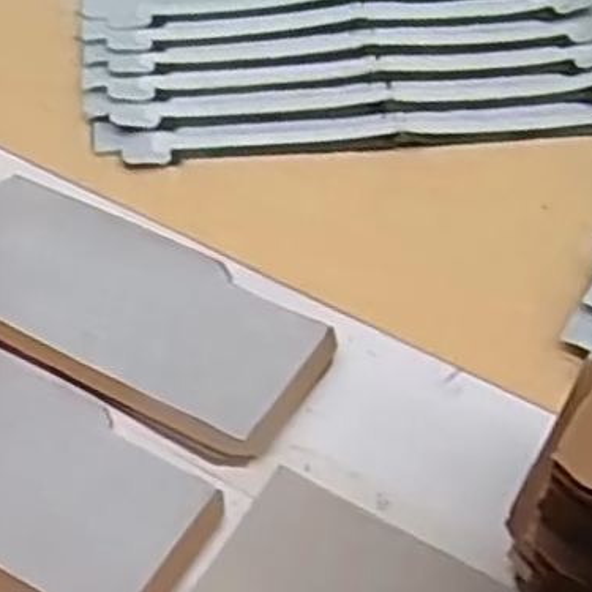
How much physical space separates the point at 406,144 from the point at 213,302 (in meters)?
0.170

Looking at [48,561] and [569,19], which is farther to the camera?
[569,19]

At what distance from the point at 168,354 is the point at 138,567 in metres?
0.118

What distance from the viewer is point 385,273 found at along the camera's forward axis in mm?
546

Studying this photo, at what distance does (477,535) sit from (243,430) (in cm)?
11.6

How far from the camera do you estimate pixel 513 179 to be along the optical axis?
0.600 metres

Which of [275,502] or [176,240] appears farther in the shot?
[176,240]

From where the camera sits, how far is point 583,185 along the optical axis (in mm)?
594

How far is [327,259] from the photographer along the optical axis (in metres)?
0.552

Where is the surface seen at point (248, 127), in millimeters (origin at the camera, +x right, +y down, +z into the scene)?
(-30, -106, 631)

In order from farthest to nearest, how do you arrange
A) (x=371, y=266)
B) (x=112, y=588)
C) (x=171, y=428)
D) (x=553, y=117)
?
(x=553, y=117) → (x=371, y=266) → (x=171, y=428) → (x=112, y=588)

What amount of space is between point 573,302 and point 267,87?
0.246 metres

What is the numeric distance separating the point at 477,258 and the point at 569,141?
0.122 m

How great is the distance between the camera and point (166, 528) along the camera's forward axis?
1.437 feet

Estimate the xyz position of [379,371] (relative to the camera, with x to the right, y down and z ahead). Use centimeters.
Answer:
(4.1, 3.8, 50.6)

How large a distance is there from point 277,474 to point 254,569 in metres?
0.048

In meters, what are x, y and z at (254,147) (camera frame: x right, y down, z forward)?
(-0.026, -0.091, 0.617)

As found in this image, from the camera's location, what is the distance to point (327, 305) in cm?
53.1

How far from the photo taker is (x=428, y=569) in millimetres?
434

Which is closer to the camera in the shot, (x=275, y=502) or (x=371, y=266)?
(x=275, y=502)

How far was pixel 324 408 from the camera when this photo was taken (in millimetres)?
490

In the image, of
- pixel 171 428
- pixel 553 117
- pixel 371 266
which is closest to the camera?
pixel 171 428

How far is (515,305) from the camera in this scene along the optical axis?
1.737 ft
